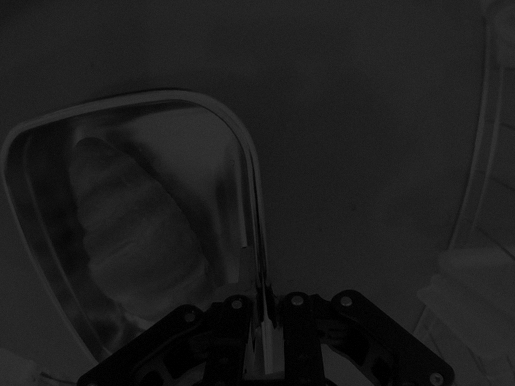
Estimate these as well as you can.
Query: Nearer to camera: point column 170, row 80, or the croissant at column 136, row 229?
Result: The croissant at column 136, row 229.
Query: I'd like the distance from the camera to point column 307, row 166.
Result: 0.178 metres.
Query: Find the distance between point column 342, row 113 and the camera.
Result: 0.164 metres.
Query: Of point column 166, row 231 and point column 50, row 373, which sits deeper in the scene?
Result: Point column 50, row 373.
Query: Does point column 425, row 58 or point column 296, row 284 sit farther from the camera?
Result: Point column 425, row 58.
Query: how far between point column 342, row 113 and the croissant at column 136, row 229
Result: 0.129 metres.
